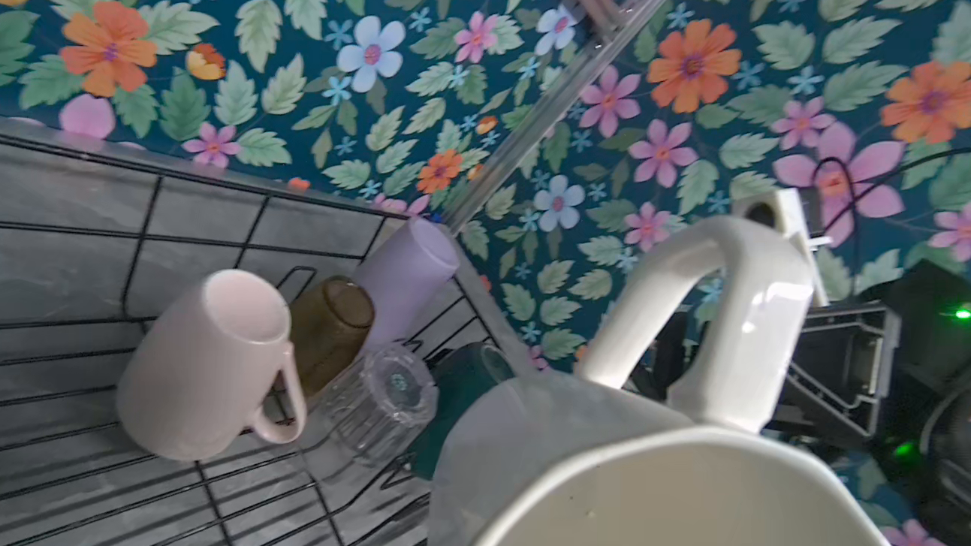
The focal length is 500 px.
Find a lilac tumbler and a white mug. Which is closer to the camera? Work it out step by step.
Lilac tumbler: pixel (404, 272), depth ~ 44.1 cm
White mug: pixel (214, 350), depth ~ 27.6 cm
Depths: 27.6 < 44.1
Closer: white mug
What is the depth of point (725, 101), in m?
0.713
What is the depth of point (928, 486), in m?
0.306
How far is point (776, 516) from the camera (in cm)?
9.9
